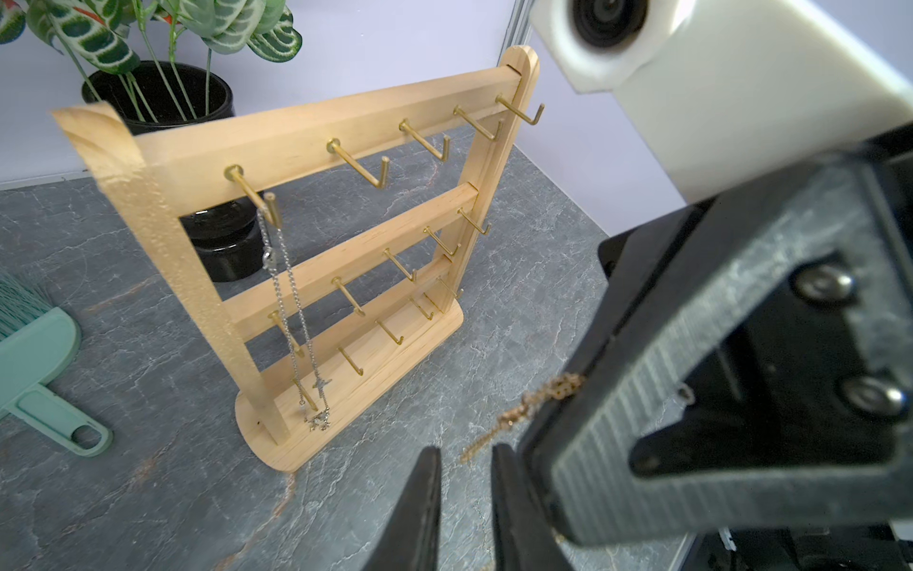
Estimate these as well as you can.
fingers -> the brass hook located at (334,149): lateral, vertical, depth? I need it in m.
0.054 left, 0.073 up, 0.086 forward
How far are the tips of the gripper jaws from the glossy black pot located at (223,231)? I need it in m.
0.335
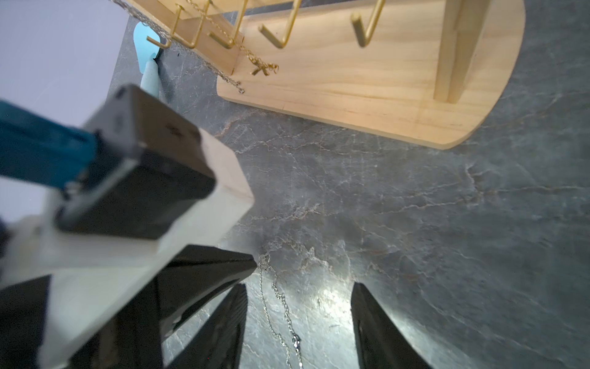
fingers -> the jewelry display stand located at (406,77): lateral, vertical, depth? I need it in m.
0.069 right, 0.083 up, 0.083 forward
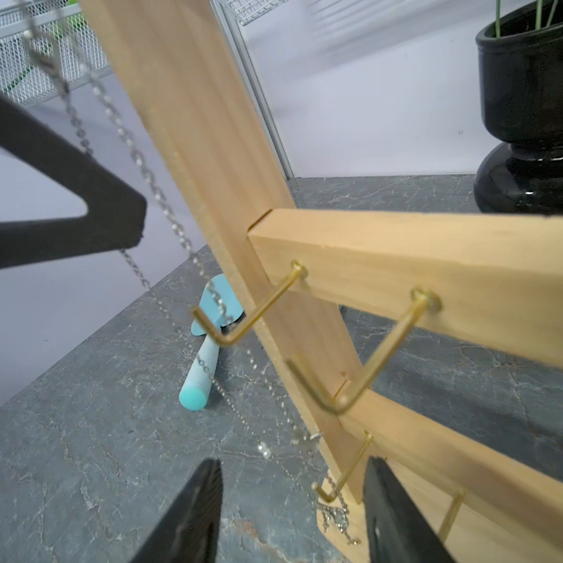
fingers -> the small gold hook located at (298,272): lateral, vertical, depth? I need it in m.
0.002 right, 0.047 up, 0.032 forward
